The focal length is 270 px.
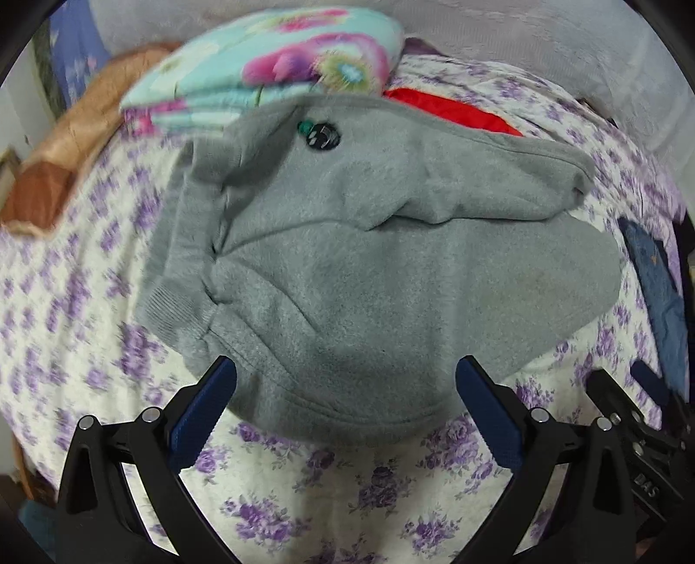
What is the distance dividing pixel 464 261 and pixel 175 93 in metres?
0.454

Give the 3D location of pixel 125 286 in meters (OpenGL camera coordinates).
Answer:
(-0.232, 0.000, -0.213)

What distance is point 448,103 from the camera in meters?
0.332

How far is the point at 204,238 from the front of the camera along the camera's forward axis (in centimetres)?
20.4

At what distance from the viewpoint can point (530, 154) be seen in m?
0.255

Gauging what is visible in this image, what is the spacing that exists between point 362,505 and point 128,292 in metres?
0.300

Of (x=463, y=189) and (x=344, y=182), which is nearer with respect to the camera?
(x=344, y=182)

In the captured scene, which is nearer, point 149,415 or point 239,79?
point 149,415

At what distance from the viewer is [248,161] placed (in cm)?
21.4

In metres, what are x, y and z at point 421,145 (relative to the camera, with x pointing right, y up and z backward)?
(0.086, 0.158, -0.264)

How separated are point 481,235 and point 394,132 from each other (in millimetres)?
149

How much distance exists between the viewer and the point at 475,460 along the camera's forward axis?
183 mm

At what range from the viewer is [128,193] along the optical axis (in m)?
0.258

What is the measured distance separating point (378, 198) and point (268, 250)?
0.102m

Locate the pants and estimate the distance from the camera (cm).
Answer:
(369,278), 21.3 cm

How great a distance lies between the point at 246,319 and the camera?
176 mm

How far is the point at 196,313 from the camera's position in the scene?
14.3 centimetres

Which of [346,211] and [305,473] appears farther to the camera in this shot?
[346,211]
